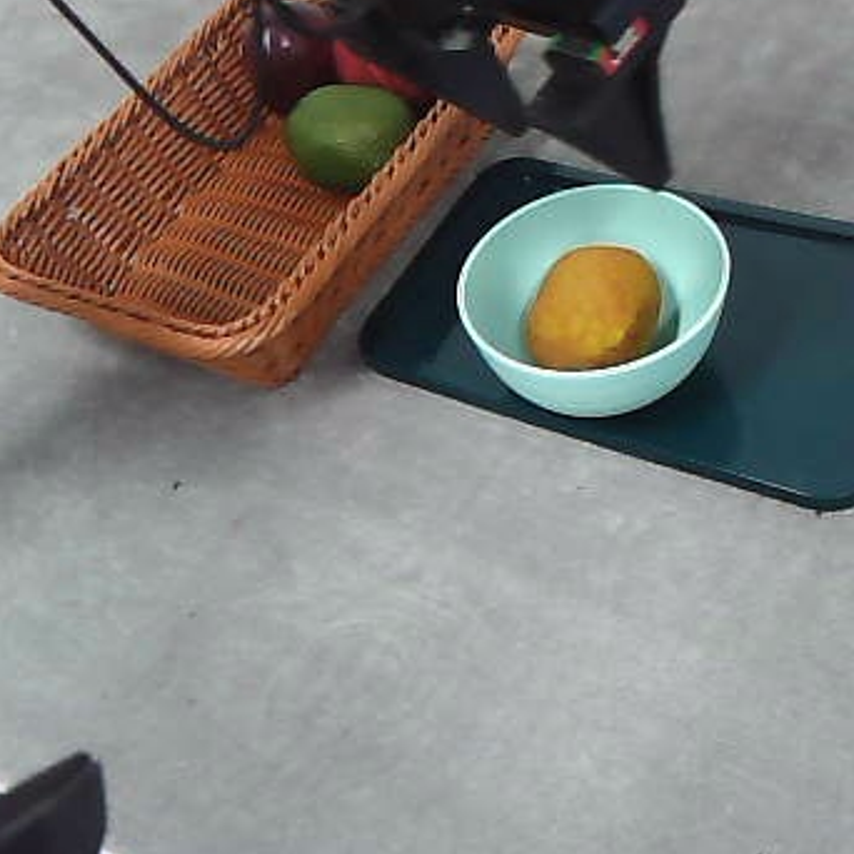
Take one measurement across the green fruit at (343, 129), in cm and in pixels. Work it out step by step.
Actual span ≈ 6.0 cm
Opposite edges: (306, 176), (377, 89)
Span in the image = √((377 - 306)² + (176 - 89)²) = 112 px
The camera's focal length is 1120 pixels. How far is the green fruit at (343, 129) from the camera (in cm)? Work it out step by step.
Depth = focal length × actual span / span in the image = 1120 × 6.0 / 112 = 60.0 cm
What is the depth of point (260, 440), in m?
0.550
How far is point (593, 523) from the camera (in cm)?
48.9
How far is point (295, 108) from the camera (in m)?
0.609
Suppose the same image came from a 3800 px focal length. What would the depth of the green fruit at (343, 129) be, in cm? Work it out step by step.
Depth = focal length × actual span / span in the image = 3800 × 6.0 / 112 = 203.6 cm
